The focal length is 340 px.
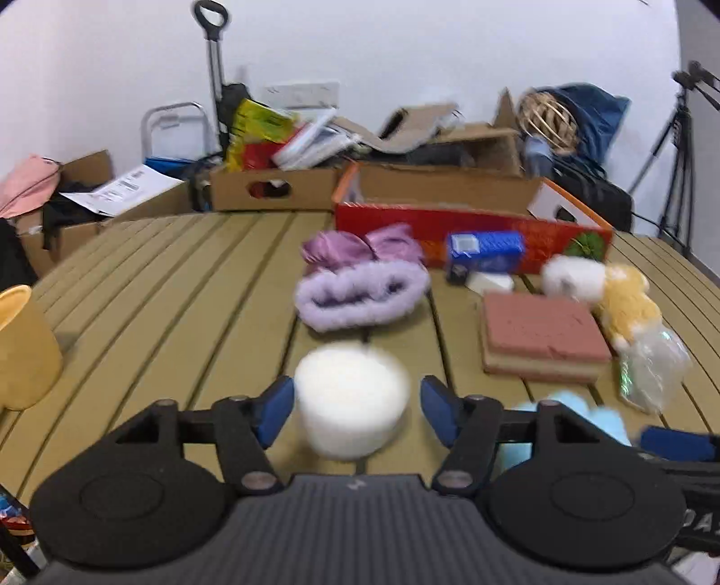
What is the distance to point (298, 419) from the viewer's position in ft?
0.650

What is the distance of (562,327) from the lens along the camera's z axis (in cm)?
22.2

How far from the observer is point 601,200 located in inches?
19.25

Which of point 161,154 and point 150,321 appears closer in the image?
point 150,321

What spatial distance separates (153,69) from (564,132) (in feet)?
4.630

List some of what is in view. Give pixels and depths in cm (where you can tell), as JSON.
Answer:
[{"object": "white round sponge", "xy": [353, 401], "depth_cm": 15.8}, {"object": "yellow cup", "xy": [23, 347]}, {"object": "tripod", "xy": [675, 149]}, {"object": "red-fronted cardboard box", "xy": [473, 225], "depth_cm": 32.1}, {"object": "slatted table", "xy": [180, 288], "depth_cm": 33.2}, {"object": "pink satin cloth", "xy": [356, 248], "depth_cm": 29.4}]

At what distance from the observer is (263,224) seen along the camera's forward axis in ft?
1.574

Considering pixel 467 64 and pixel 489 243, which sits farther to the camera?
pixel 467 64

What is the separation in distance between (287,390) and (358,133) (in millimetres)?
587

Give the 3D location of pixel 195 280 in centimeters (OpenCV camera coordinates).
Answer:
(-18.3, -2.3, 34.6)

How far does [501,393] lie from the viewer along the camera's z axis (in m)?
0.213

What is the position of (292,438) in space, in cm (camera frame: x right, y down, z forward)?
(-4.0, 8.3, 18.7)

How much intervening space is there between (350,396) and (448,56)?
3.557ft

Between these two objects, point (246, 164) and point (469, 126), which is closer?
point (246, 164)

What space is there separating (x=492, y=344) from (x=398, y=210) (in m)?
0.168

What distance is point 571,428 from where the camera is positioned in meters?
0.076

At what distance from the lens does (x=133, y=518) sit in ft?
0.131

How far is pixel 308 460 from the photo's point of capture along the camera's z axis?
0.174 meters
